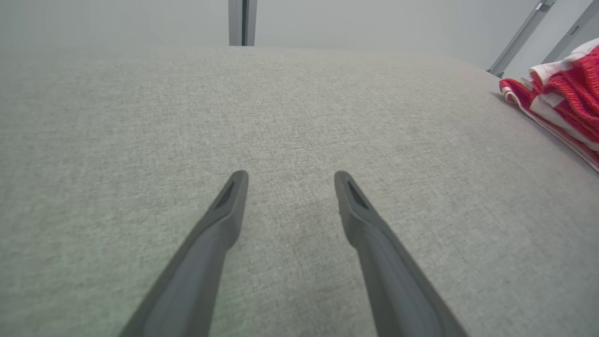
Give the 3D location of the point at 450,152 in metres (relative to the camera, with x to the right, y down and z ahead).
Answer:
(0.119, -0.006, 0.181)

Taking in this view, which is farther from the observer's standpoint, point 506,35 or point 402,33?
point 506,35

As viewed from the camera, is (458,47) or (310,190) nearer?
(310,190)

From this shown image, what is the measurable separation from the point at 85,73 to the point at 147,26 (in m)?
0.370

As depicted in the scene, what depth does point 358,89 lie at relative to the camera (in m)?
0.231

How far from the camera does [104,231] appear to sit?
0.096 m

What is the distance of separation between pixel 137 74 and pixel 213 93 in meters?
0.069

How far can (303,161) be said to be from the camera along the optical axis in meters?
0.145

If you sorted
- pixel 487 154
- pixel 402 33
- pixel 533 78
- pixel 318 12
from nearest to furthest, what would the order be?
pixel 487 154
pixel 533 78
pixel 318 12
pixel 402 33

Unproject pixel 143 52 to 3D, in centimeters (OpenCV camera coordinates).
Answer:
(-15.4, -10.7, 22.2)

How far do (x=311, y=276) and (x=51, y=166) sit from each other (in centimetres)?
14.1

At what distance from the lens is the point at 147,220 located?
0.335 ft

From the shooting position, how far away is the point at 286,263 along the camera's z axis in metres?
0.101

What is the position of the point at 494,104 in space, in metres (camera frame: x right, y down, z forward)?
(0.241, -0.069, 0.280)

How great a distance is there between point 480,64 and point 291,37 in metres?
0.793

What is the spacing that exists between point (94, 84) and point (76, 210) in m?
0.118

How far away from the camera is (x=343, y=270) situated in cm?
10.4

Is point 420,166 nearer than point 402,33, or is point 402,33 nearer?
point 420,166

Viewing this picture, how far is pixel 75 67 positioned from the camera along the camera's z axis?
184mm

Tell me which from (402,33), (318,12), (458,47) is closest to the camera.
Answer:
(318,12)

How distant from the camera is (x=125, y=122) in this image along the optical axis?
14.2 centimetres

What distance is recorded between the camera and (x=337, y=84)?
230 millimetres

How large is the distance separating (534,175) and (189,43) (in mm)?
609
